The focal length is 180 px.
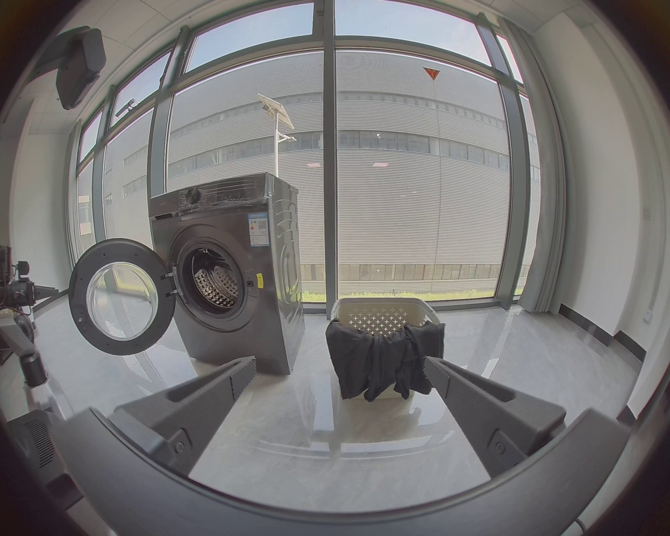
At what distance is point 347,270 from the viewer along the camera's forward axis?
127.6 cm

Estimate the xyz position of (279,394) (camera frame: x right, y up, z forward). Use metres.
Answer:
(-0.235, -0.530, 0.649)

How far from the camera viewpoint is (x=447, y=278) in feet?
4.18

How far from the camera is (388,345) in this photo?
50.2 cm

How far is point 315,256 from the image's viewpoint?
1242 mm

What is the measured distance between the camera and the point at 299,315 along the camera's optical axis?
3.136 ft

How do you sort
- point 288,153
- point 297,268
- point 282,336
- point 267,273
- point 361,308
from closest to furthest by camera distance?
point 267,273 < point 282,336 < point 361,308 < point 297,268 < point 288,153

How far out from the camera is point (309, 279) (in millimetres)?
1298

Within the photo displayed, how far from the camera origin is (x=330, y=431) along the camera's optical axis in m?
0.50

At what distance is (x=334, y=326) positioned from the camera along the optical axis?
1.787 feet

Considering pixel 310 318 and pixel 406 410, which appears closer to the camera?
pixel 406 410

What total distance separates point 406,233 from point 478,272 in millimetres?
737

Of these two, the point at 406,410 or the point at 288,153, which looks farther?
the point at 288,153

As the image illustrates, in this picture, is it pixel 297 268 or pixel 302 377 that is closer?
pixel 302 377

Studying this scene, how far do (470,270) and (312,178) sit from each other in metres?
1.38

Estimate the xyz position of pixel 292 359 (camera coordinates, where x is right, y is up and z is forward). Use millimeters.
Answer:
(-200, -426, 779)

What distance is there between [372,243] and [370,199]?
0.979 feet

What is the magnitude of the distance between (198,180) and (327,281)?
1.27 metres

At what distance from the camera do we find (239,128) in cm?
100.6

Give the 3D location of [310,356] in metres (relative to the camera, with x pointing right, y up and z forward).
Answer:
(-0.128, -0.460, 0.884)

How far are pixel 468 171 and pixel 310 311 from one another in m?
1.56

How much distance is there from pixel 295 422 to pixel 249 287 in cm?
53.1

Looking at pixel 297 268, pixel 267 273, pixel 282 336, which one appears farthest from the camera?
pixel 297 268
